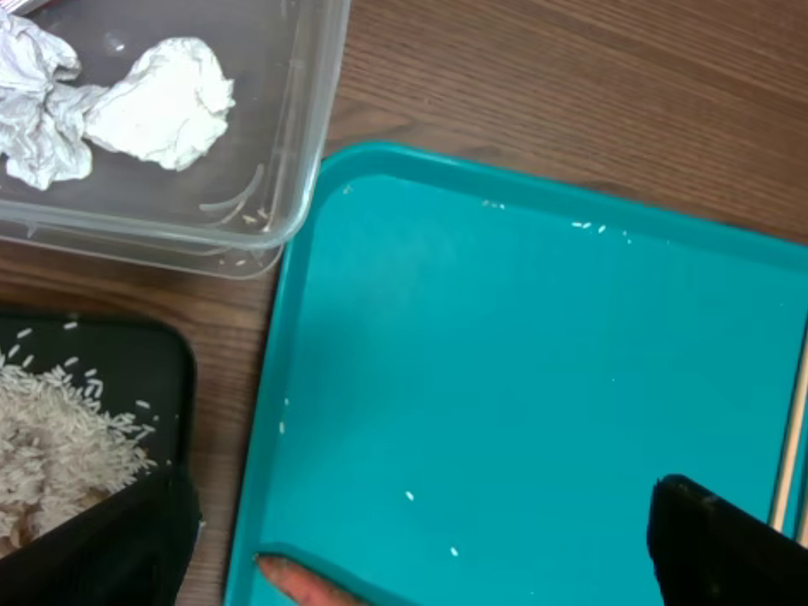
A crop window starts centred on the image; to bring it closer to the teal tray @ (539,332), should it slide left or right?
right
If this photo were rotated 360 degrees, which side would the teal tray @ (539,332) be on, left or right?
right
